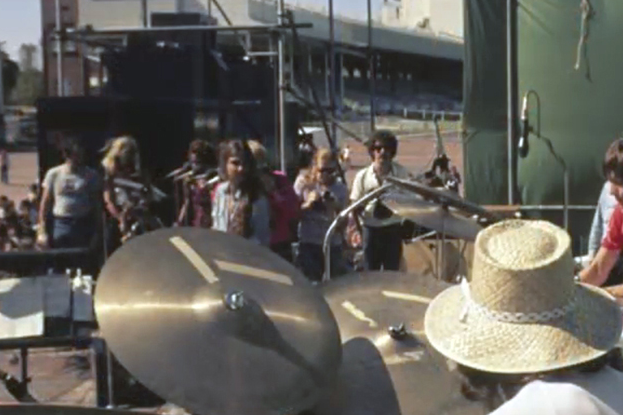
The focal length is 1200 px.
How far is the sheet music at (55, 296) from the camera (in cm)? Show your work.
Opposite edges: (57, 274), (57, 317)
Physical span ≈ 21.2 cm
Span in the image = 317 - 274 = 43 px
Depth = focal length * physical span / span in the image = 1200 * 21.2 / 43 = 591.6 cm
